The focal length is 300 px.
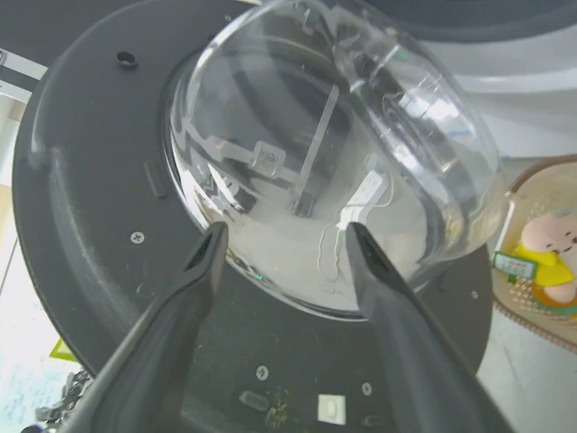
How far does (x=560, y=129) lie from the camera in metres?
0.415

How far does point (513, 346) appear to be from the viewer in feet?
1.686

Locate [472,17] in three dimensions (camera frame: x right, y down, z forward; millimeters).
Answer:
(211, -228, 333)

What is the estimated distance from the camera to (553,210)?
0.460 metres

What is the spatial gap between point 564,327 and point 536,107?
304 mm

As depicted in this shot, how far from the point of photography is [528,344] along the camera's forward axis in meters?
0.495

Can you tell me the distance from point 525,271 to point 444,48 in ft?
1.074

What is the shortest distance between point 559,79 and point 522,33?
0.077 m

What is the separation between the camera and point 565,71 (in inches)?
12.92

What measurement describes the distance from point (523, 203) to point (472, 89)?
0.654ft

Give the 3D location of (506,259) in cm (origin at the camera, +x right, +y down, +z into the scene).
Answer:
(31.5, 6.2, 42.9)

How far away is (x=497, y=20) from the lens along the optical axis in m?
0.314

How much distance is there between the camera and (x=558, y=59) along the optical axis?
320 mm

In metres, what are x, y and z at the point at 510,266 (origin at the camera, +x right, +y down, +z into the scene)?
(0.319, 0.071, 0.427)

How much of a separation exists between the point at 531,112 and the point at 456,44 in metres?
0.148

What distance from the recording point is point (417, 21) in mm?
367

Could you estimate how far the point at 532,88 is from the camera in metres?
0.361
